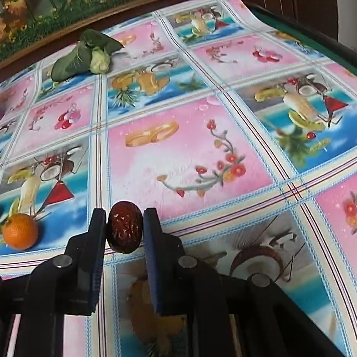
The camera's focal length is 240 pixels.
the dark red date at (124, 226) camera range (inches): 4.5
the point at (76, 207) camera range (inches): 7.5
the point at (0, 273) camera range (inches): 6.1
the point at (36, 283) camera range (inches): 2.4
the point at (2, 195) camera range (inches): 8.6
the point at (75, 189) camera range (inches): 8.0
